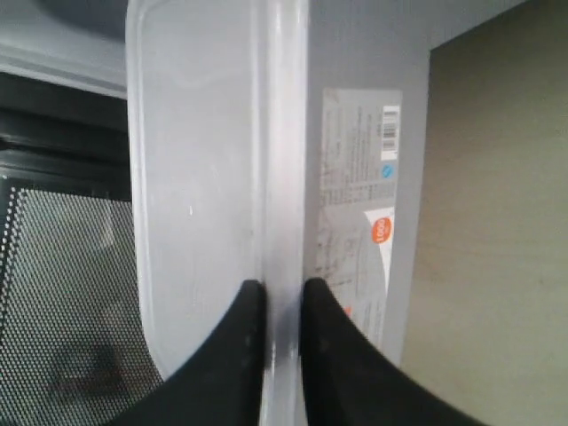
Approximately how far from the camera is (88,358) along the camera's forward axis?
0.272 m

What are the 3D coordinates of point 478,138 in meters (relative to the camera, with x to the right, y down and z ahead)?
(0.089, -0.025, 0.199)

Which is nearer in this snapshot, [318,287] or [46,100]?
[318,287]

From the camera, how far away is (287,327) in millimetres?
111

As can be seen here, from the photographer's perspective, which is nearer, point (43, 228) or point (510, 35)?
point (510, 35)

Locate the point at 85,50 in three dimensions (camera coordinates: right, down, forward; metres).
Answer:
(-0.115, -0.084, 0.258)

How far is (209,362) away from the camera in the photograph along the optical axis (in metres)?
0.077

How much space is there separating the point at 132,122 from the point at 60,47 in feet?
0.288

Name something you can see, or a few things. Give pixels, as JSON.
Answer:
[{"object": "label", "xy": [364, 204]}]

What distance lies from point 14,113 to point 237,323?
22.6 cm

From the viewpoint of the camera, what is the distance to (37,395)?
0.258 metres

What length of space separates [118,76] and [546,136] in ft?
0.757

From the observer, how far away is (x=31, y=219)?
0.266 m

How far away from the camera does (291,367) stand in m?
0.113

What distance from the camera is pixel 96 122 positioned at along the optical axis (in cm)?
26.8

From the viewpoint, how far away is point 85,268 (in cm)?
27.9

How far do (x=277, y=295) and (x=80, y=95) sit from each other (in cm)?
21.5

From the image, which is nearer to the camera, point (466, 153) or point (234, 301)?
point (234, 301)
